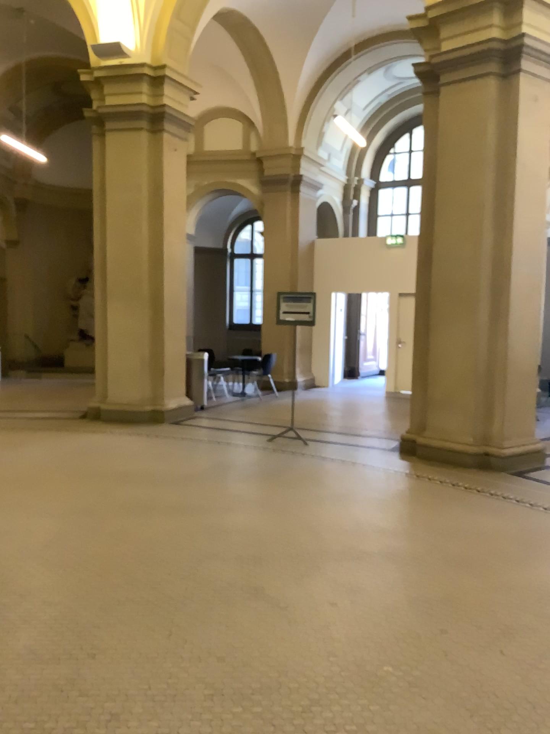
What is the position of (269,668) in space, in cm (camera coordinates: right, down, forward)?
(-2, 136, 272)

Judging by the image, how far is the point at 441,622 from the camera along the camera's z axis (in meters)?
3.15

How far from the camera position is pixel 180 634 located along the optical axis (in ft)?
9.78

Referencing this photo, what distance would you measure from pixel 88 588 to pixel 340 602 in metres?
1.40

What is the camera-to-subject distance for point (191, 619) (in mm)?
3115

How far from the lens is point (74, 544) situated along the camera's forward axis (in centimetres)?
402

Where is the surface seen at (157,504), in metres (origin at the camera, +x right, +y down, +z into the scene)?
(-0.91, 1.14, 4.82)

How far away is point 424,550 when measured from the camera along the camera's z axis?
4078mm

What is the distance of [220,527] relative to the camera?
4.39 m

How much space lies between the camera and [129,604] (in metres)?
3.25

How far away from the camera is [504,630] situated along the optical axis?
3.08 m

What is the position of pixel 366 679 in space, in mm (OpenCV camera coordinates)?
(399, 1378, 2650)

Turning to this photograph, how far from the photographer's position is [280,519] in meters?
4.60

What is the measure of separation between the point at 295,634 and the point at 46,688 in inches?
45.0
